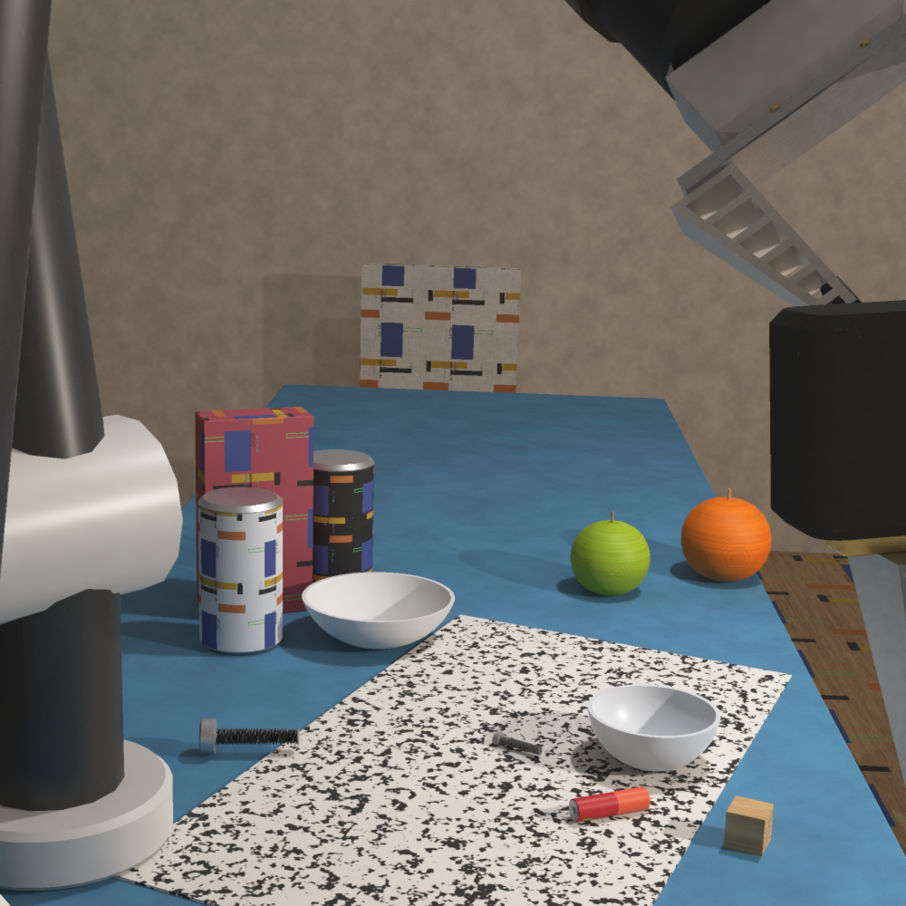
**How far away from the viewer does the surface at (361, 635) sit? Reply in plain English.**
Depth: 1.13 meters.

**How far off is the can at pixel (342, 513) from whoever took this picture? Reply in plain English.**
Roughly 1.26 meters from the viewpoint.

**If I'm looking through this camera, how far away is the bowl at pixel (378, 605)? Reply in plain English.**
1.23 meters from the camera.

